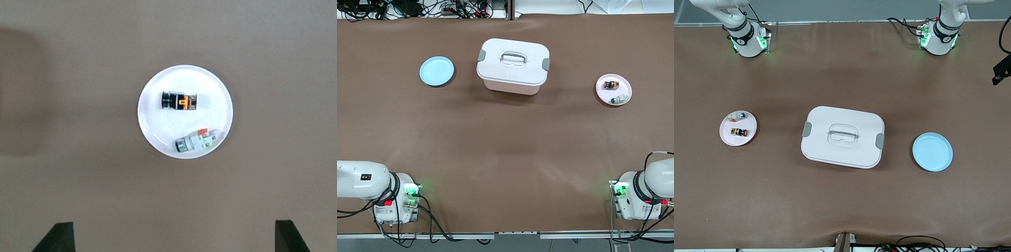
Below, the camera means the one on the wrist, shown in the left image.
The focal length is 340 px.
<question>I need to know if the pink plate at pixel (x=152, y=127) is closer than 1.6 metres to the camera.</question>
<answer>Yep</answer>
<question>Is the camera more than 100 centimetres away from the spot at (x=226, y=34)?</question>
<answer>Nope</answer>
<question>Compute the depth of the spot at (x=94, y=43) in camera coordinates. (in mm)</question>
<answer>Approximately 670 millimetres</answer>
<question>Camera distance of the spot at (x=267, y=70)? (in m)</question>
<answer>Approximately 0.647 metres</answer>
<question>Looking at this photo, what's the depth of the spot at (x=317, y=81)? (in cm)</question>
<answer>Approximately 64.2 centimetres</answer>
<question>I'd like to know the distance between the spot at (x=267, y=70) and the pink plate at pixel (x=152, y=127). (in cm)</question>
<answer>Approximately 25.2 centimetres</answer>
